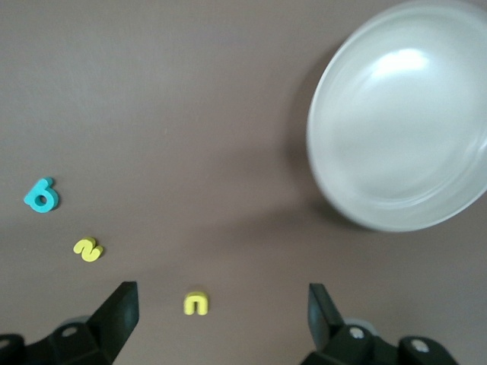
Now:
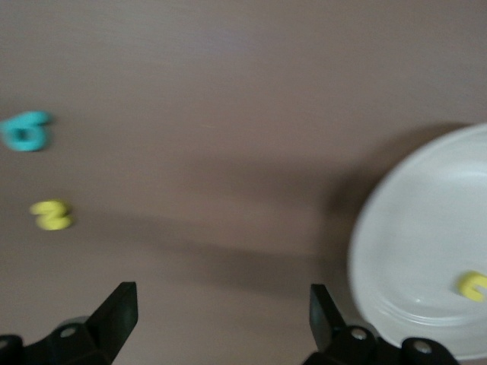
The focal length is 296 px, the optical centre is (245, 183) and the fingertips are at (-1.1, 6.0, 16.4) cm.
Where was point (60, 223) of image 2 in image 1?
[98, 251]
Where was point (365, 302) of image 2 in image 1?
[359, 210]
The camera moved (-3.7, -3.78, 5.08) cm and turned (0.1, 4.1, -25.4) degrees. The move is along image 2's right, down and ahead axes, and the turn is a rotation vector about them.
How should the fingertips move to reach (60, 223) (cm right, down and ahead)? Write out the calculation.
Match in image 1: (98, 251)
Lens distortion: small
With the camera's turn undone = (98, 251) rotated by (-0.1, -4.1, 25.4) degrees = (55, 177)
Shift in y = 177 - 223 = -46 px
Pixels from centre = 177 - 183 = -6 px
Depth = (focal length * move down - pixels from centre * move ahead) / shift = (296 * (-3.78) - (-6) * 5.08) / (-46) = (-1118.88 - (-30.48)) / (-46) = -1088.4 / (-46) = 23.7 cm
Right of the camera ~ -15.0 cm
Down from the camera ~ 3.2 cm
Offset = (right, down, depth) - fingertips = (-15.0, 3.2, 23.7) - (-1.1, 6.0, 16.4) = (-13.9, -2.8, 7.3) cm
Between the fingers? no
